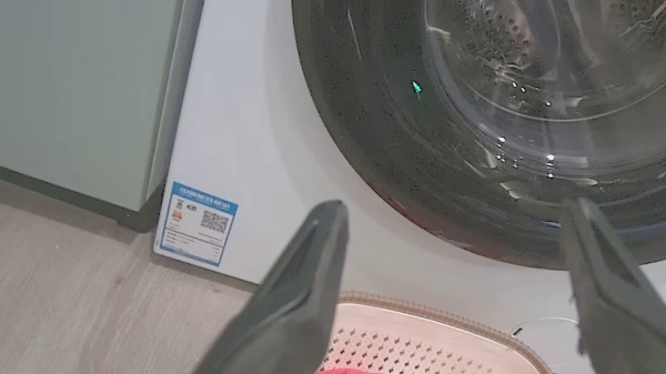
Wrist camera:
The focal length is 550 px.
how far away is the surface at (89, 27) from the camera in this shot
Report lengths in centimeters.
51.9
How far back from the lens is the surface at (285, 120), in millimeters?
540
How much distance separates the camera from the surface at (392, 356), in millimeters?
625
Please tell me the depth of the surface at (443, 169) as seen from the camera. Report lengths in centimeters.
49.8
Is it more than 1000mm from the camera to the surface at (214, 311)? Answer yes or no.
no
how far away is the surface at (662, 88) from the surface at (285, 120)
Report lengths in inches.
14.0
